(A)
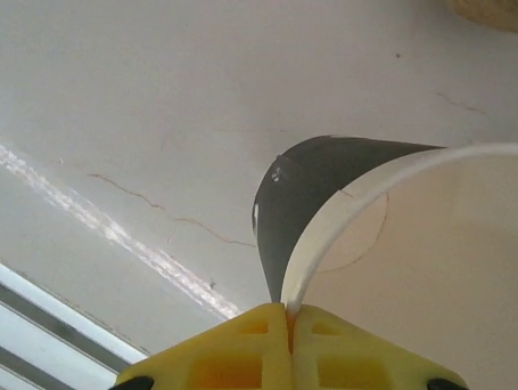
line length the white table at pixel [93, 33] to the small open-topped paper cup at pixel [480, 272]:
7.8 inches
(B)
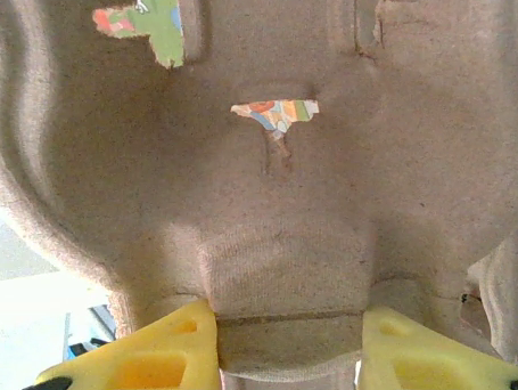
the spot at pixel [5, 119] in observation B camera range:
2.9 inches
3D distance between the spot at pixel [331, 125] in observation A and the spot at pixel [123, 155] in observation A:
4.3 inches
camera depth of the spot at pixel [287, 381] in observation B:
3.6 inches
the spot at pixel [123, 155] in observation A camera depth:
9.1 inches
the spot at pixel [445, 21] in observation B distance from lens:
3.1 inches
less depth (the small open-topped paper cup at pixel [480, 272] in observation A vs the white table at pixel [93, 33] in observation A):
The small open-topped paper cup
